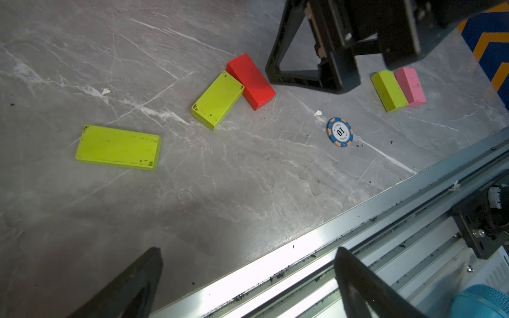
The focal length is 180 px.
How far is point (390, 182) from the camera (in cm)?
24.7
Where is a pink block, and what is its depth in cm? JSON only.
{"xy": [407, 77], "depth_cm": 29.1}
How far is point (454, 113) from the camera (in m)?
0.325
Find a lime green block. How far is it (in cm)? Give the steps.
Location: (108, 146)
Endpoints: (115, 165), (121, 129)
Span in the image = √((121 - 115)² + (165 - 129)²) = 36 px
True span ≈ 3.1 cm
Depth = focal length × true span / span in the image = 180 × 3.1 / 36 = 15.5 cm
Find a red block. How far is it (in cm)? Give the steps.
Location: (258, 92)
Endpoints: (234, 59), (266, 103)
Span in the image = √((266 - 234)² + (103 - 59)²) = 54 px
True span ≈ 6.3 cm
Depth = focal length × true span / span in the image = 180 × 6.3 / 54 = 21.0 cm
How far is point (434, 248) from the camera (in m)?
0.239
